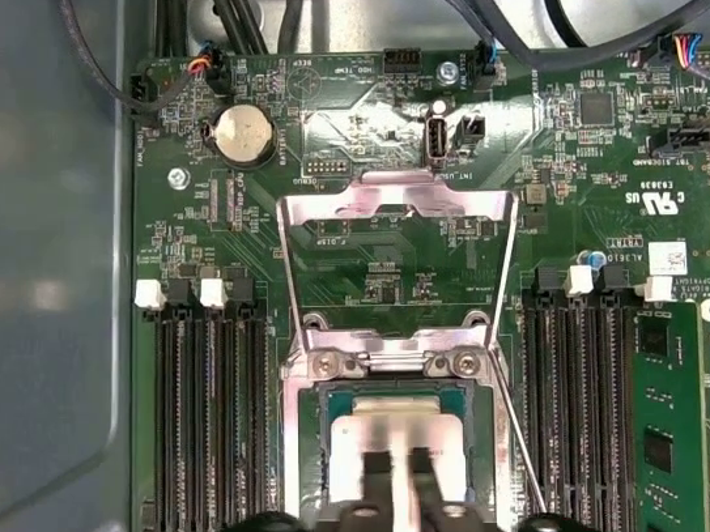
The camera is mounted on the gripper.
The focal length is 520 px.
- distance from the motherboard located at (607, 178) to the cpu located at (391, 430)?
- 11.3 centimetres
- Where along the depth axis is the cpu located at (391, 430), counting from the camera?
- 16.7 centimetres
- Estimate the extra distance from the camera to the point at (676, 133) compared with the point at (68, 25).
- 2.2 centimetres
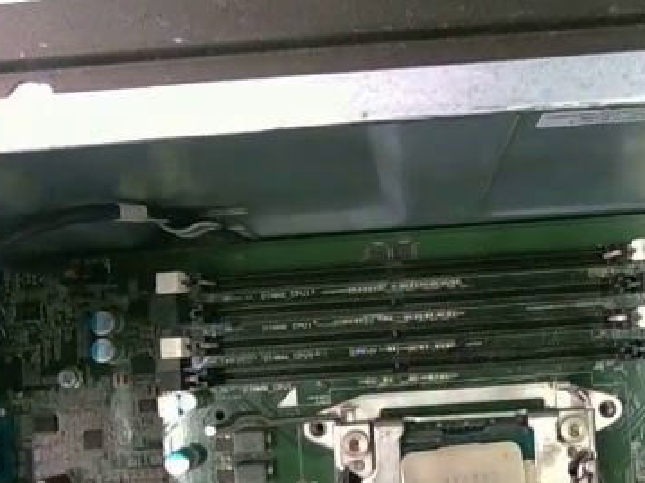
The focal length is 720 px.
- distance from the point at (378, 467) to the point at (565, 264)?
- 8.8 centimetres
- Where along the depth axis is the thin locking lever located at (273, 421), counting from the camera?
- 23.2 centimetres
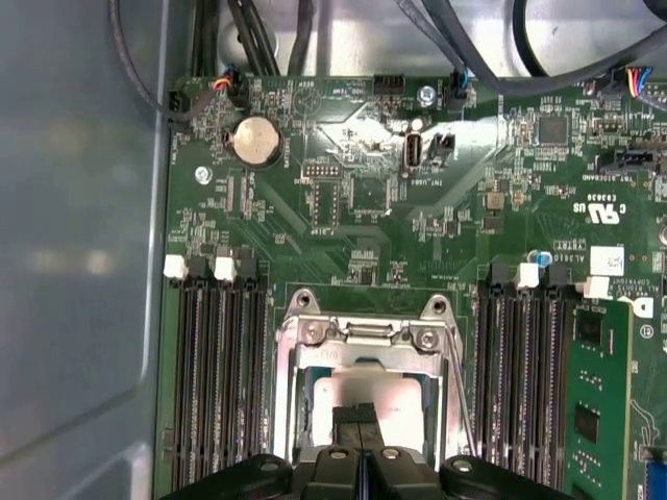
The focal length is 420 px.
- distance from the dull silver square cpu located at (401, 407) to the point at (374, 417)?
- 2.1 centimetres
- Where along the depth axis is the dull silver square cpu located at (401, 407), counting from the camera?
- 16.1 centimetres
